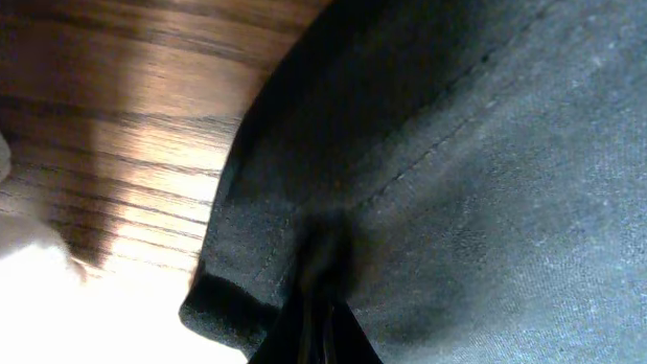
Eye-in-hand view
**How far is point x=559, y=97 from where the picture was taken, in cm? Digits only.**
5.9

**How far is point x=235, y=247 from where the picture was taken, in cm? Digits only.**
8.7

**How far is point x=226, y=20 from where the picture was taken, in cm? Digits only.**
5.6

